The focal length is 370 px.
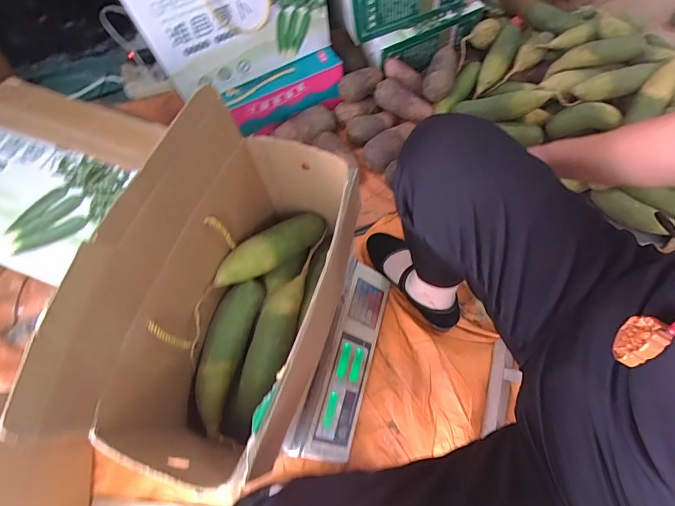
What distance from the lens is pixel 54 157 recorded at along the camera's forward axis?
0.604 meters

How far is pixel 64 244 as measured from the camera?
1.769 feet

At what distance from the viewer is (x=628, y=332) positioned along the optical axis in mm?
252

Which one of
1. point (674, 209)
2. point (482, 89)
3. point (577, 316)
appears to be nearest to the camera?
point (577, 316)

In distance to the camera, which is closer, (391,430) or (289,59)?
(391,430)

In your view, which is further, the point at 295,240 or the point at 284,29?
the point at 284,29

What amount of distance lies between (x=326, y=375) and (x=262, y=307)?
6.80 inches

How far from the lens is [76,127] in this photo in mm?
614

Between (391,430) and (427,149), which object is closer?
(427,149)

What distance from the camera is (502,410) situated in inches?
25.36

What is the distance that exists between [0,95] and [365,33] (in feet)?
2.291

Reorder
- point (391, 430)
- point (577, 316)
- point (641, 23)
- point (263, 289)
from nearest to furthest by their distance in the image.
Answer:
1. point (577, 316)
2. point (263, 289)
3. point (391, 430)
4. point (641, 23)

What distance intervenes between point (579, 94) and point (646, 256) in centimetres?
53.7

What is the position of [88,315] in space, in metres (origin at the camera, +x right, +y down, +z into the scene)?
(-0.215, 0.054, 0.341)

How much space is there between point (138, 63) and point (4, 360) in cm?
73.0

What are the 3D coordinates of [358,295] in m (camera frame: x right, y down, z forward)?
(0.040, 0.080, 0.704)

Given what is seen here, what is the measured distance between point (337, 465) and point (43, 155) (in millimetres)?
682

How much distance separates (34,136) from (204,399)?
19.40 inches

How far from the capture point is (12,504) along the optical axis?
0.521 metres

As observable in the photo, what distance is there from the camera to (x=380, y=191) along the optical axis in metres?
0.868

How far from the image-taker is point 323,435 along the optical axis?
2.040ft

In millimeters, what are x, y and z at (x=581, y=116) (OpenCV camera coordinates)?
(545, -306, 796)

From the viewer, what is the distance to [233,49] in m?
0.762
